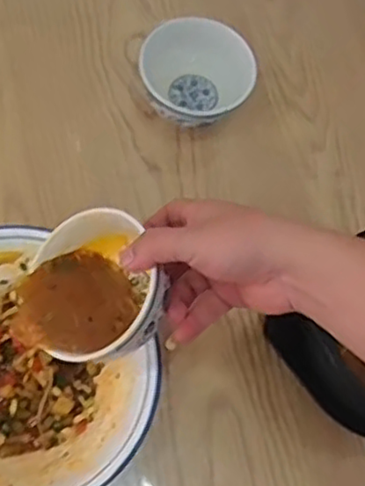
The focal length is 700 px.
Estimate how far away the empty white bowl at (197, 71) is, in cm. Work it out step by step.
Edge pixels: (138, 71), (257, 71)
Actual span ≈ 12.1 cm
Apparent span = 257 − 138 = 119 px
Depth = focal length × actual span ÷ apparent span = 700 × 12.1 ÷ 119 = 71.2 cm
